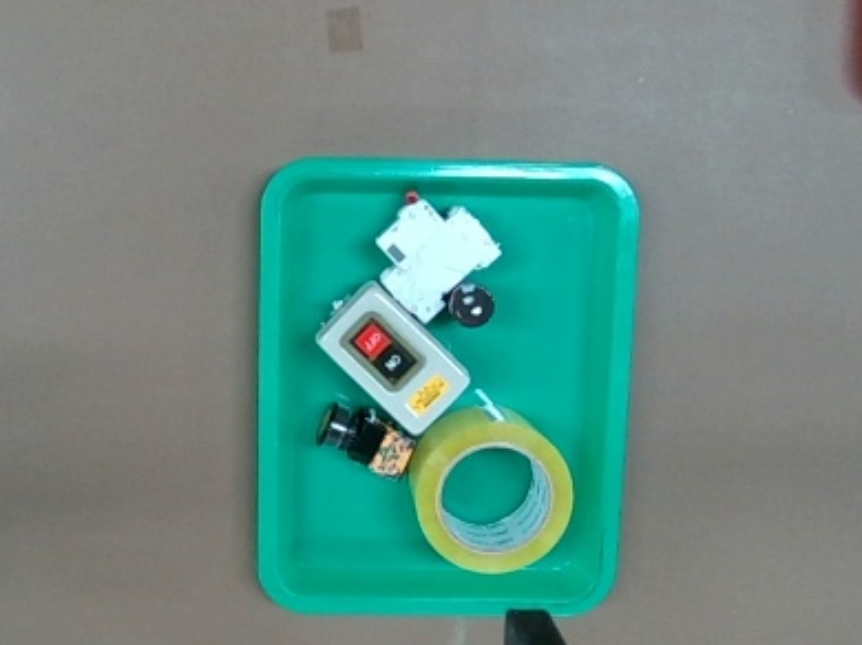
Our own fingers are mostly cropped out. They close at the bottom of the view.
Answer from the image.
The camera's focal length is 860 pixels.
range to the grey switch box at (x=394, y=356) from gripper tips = 0.423 metres
